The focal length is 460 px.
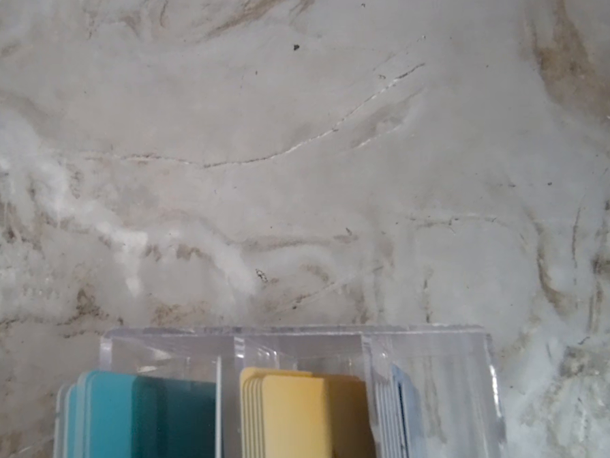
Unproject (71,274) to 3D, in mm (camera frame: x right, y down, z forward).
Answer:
(-95, 17, 172)

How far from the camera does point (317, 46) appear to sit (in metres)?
0.216

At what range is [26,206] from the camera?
0.180m

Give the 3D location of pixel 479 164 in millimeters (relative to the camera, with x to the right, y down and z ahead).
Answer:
(65, -22, 201)

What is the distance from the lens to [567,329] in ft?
0.595

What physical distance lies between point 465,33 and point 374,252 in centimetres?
10.0

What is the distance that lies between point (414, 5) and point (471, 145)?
67mm

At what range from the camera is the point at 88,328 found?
0.542 feet

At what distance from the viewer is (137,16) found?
0.710 feet

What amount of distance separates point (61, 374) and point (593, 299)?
19.6 cm

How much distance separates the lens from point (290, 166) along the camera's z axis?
195 mm

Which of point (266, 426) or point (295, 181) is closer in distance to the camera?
point (266, 426)

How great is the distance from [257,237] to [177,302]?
0.130 feet

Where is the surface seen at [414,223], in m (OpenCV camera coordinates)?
(0.040, 0.000, 0.191)

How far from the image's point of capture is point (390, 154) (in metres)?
0.200

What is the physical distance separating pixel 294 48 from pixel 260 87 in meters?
0.023

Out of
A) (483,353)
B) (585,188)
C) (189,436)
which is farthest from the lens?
(585,188)

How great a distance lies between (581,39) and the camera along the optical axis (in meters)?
0.224

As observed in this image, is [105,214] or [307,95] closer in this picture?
[105,214]

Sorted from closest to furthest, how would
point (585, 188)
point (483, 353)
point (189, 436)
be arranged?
point (189, 436), point (483, 353), point (585, 188)

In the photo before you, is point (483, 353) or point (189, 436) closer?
point (189, 436)

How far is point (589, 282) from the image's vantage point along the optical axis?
7.40 inches

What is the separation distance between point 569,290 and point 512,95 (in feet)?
0.250
